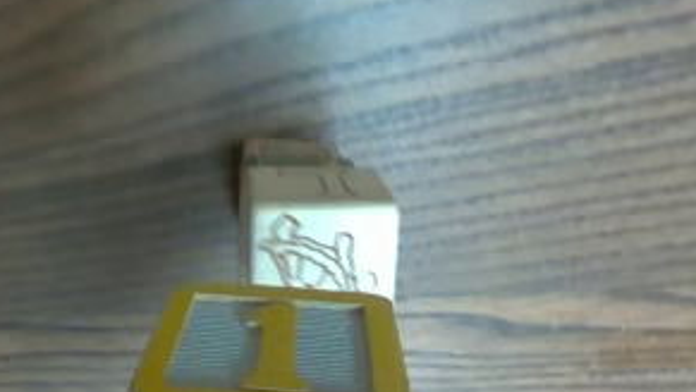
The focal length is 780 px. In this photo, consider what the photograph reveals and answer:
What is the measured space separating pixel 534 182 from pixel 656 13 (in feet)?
0.21

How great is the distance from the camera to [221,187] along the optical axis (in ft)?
0.81

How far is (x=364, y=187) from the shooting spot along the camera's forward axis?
17.3 cm

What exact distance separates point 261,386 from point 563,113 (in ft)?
0.65

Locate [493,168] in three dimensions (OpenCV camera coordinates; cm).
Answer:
(4.6, -0.9, 26.1)

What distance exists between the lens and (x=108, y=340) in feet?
0.85

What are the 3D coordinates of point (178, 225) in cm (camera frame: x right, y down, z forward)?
(-5.6, 1.0, 25.0)

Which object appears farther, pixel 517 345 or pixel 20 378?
pixel 517 345

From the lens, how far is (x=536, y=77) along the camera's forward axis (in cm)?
25.4

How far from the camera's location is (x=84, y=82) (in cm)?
23.1

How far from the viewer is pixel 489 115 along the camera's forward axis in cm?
25.5

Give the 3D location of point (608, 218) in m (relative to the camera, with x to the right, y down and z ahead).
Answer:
(0.085, 0.008, 0.273)

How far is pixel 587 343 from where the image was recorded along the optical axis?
0.29 m

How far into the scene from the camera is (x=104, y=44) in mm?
229

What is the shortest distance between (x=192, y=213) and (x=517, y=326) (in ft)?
0.39

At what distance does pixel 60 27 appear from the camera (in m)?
0.23

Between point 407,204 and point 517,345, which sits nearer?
point 407,204

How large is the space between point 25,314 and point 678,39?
229mm

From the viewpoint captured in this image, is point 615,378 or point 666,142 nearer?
point 666,142

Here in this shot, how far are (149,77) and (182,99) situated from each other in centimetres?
1.2

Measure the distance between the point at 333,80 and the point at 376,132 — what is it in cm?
2.2
